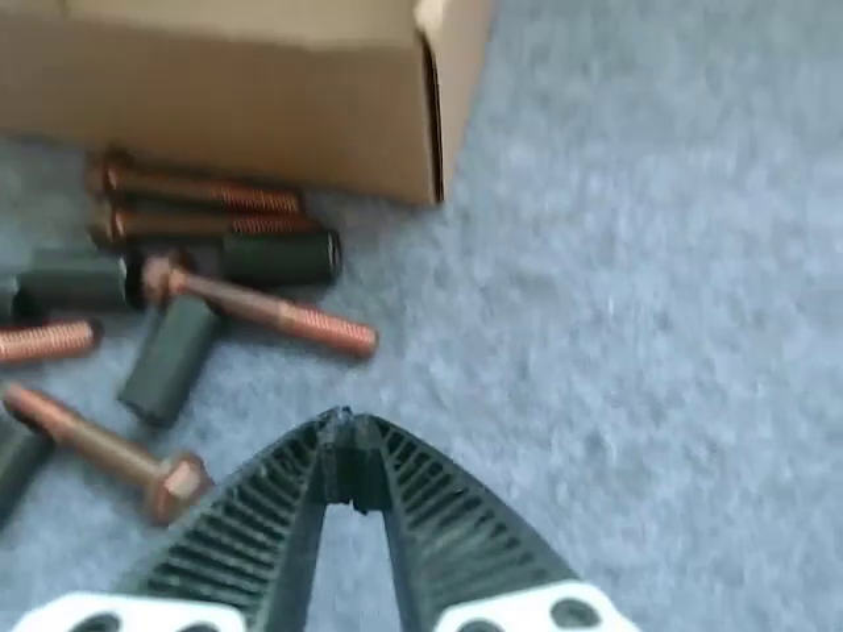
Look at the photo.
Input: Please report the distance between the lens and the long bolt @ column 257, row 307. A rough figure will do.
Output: 18 centimeters.
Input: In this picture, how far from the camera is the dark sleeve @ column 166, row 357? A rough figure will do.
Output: 17 centimeters from the camera.
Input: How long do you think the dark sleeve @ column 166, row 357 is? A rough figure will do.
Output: I make the dark sleeve @ column 166, row 357 about 4 centimeters.
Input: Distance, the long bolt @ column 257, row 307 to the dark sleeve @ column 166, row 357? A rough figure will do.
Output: approx 3 centimeters
